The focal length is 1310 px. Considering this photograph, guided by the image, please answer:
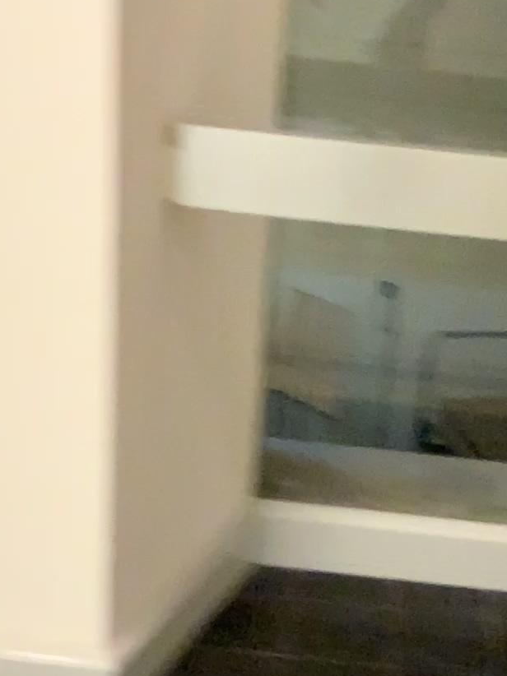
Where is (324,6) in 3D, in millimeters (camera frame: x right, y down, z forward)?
(125, -567, 2311)

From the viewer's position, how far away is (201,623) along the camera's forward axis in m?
2.41

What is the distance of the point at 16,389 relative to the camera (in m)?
1.99

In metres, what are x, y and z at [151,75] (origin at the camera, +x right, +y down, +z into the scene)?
(-0.14, -0.37, 1.92)

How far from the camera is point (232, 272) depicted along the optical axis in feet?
7.43

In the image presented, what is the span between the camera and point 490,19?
230 cm

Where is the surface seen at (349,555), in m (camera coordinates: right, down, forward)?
(0.19, 0.44, 2.61)

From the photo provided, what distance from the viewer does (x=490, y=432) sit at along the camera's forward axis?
2.83m

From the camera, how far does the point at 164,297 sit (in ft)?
6.95

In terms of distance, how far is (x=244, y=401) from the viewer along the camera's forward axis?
2.46 meters

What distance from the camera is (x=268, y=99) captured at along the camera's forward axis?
2325 millimetres

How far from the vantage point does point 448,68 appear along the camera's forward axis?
7.65 ft
